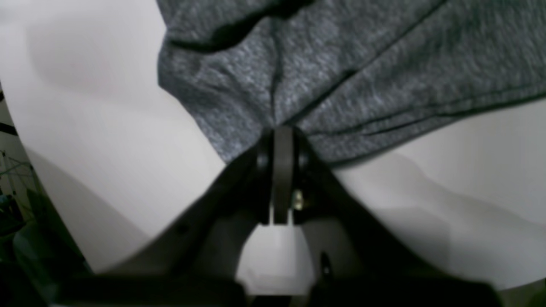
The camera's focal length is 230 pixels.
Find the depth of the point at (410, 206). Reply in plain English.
It's roughly 12.8 centimeters from the lens.
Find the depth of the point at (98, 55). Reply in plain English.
It's roughly 18.3 centimeters from the lens.
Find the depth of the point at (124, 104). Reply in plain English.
It's roughly 18.9 centimeters from the lens.
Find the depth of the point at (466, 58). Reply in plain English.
It's roughly 10.0 centimeters from the lens.
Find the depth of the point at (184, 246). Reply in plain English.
It's roughly 5.6 centimeters from the lens.
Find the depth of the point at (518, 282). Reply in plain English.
It's roughly 11.8 centimeters from the lens.
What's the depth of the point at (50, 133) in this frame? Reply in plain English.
About 23.6 centimeters.
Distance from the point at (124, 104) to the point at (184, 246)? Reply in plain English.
Estimated: 18.0 centimeters.
